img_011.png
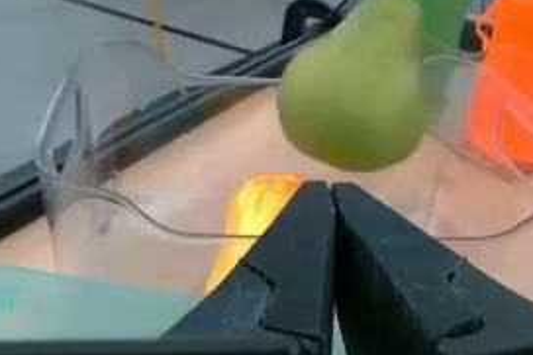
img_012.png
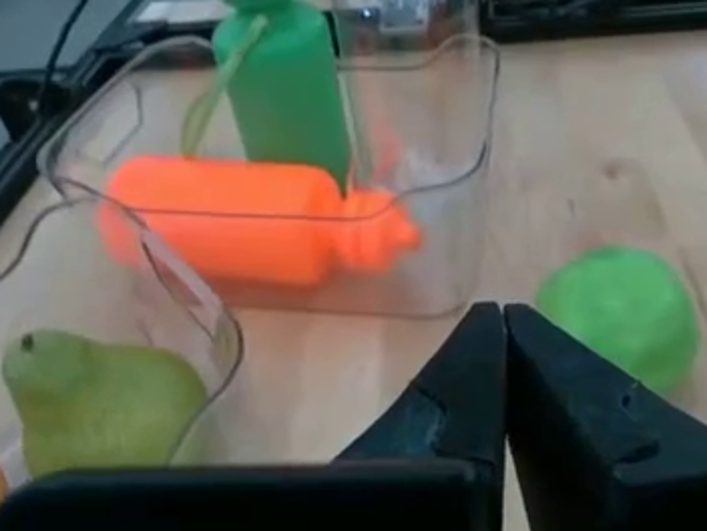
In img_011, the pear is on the right.
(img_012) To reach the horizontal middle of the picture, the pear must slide right.
